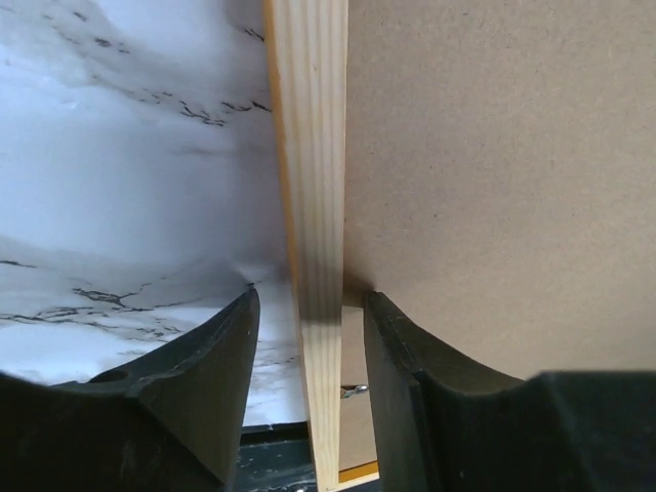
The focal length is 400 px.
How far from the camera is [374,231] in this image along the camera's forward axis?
0.14 metres

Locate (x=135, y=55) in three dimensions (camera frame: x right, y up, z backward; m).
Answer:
(-0.043, 0.043, -0.087)

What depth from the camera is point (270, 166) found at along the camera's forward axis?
115 millimetres

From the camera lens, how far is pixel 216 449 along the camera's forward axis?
0.304 ft

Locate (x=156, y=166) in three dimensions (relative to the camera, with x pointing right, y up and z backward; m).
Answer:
(-0.046, 0.022, -0.106)

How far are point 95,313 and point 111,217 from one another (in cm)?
4.2

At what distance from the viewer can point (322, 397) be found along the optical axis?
7.11 inches

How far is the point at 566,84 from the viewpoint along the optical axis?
0.379 ft

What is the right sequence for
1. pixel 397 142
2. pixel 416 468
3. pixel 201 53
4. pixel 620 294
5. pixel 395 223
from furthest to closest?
pixel 620 294 > pixel 395 223 > pixel 397 142 > pixel 201 53 > pixel 416 468

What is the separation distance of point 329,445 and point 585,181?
17.9 centimetres

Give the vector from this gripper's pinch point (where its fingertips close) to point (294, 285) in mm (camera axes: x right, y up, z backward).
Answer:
(-6, 7, 11)

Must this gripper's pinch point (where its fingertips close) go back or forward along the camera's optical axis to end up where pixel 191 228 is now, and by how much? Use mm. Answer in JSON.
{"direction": "back", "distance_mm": 27}

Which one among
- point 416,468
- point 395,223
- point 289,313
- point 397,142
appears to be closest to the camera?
point 416,468

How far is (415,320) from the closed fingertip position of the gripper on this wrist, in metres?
0.06

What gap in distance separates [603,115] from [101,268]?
0.17 m

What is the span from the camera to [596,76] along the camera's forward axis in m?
0.12

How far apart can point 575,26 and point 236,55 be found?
89mm

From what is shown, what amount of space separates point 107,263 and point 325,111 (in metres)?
0.08

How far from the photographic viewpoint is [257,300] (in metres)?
0.14

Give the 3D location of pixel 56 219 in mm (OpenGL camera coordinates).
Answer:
(-75, 8, -108)

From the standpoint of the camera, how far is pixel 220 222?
0.12m

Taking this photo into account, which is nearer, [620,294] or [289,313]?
[289,313]

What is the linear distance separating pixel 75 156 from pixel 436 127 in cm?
9.6

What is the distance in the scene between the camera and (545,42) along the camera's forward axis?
0.11 meters

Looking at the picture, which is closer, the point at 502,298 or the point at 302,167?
the point at 302,167

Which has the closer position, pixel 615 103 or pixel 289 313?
pixel 615 103

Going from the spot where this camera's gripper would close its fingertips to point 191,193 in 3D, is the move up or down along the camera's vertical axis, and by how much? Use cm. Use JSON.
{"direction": "up", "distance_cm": 3.5}
